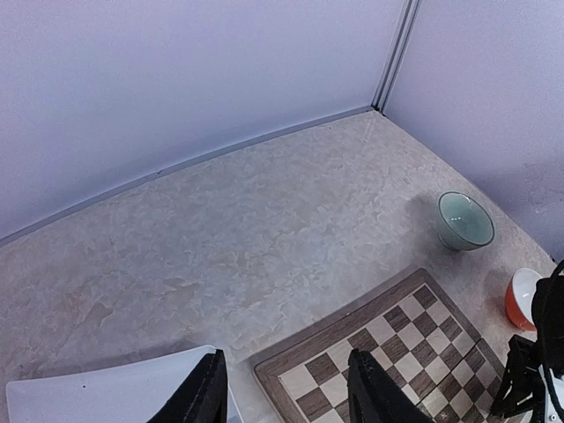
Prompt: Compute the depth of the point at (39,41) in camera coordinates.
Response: ~26.8 cm

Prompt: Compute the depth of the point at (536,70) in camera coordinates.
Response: ~47.0 cm

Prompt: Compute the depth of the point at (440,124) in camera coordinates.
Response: ~74.0 cm

